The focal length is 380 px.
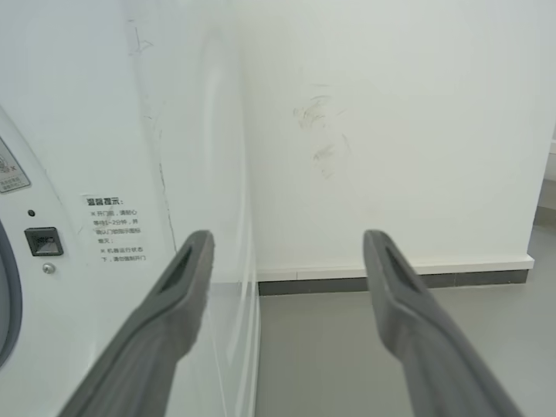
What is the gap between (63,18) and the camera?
0.20m

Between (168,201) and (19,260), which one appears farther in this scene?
(19,260)

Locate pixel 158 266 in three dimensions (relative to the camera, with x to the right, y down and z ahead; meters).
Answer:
(-0.083, 0.040, 0.264)

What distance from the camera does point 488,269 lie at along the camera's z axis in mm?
945

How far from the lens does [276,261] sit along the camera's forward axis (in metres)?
0.97

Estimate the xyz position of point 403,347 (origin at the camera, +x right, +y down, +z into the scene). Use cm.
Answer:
(2.8, 3.1, 8.4)

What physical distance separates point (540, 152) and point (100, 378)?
1.01m

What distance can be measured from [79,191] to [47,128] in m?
0.04

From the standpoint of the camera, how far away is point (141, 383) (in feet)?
0.23

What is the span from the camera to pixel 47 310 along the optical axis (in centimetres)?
30.6

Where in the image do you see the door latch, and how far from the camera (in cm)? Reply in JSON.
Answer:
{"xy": [43, 242], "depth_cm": 28.0}

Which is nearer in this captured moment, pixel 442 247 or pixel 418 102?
pixel 418 102

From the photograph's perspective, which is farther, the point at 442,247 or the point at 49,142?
the point at 442,247

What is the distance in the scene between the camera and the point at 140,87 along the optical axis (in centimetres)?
22.0

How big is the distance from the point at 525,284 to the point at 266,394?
73.1 centimetres

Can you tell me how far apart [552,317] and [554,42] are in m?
0.60

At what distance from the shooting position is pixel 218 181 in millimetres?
425

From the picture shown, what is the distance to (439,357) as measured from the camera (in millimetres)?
73
